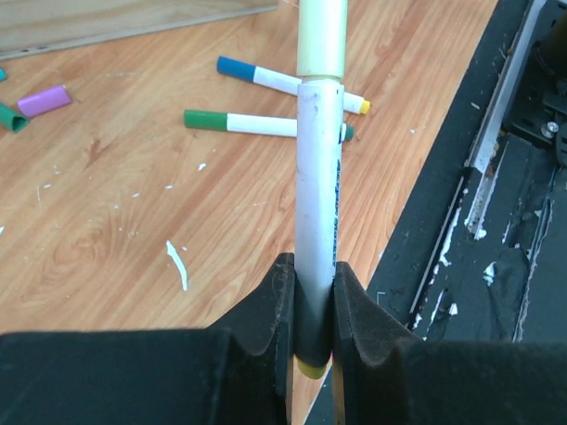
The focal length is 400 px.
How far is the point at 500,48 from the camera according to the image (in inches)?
14.63

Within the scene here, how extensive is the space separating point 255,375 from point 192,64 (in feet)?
1.03

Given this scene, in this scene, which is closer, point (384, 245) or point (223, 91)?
point (384, 245)

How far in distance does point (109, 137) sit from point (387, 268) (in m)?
0.21

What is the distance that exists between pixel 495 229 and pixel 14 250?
313 millimetres

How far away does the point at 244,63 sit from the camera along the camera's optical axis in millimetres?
312

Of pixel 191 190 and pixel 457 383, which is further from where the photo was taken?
pixel 191 190

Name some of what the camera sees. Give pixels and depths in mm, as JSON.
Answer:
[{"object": "yellow pen", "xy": [319, 159], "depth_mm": 104}, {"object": "loose caps", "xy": [45, 100], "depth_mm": 285}]

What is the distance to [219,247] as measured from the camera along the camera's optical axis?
257 mm

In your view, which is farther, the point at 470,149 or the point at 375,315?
the point at 470,149

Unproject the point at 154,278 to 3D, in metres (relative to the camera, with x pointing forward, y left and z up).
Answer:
(0.245, 0.076, -0.040)

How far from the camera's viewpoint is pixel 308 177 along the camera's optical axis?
4.20 inches

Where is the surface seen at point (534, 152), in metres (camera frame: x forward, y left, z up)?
(0.313, -0.207, 0.049)

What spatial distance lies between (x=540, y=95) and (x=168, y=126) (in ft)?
1.02

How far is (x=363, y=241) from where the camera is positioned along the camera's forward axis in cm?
26.6

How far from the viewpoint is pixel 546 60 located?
33.6 cm

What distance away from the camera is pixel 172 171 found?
0.28 metres

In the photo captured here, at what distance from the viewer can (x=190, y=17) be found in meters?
0.34
